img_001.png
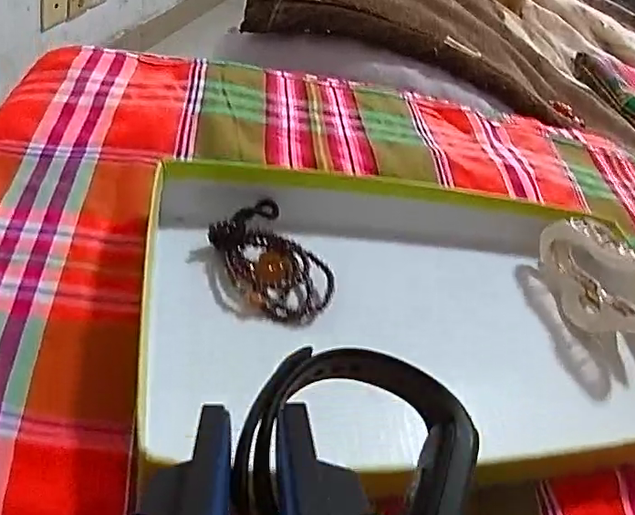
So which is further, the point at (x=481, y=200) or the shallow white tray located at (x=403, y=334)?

The point at (x=481, y=200).

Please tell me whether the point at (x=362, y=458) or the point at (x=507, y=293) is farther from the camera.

The point at (x=507, y=293).

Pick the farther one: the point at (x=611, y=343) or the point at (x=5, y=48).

The point at (x=5, y=48).

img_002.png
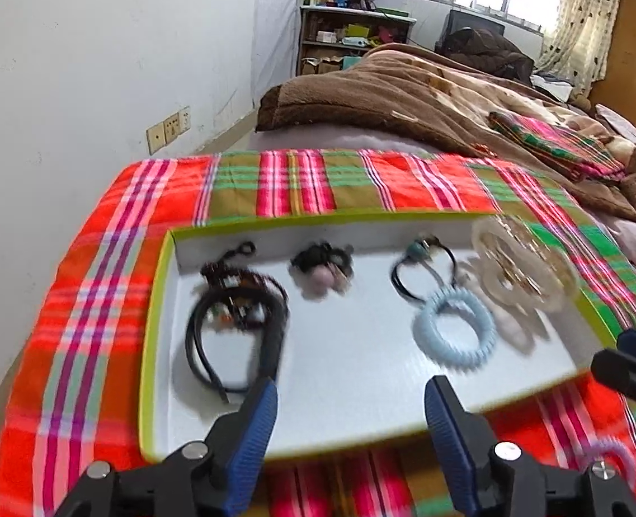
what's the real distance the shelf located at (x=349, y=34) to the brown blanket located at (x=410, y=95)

1837 millimeters.

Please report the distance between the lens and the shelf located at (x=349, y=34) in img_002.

1948 millimeters.

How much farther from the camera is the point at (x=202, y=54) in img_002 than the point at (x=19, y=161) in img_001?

812 millimeters.

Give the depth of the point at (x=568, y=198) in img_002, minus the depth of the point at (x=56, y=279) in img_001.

157 millimeters.

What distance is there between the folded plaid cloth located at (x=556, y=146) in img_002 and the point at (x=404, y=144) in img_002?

442 millimeters.

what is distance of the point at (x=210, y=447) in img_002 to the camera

74 millimeters.

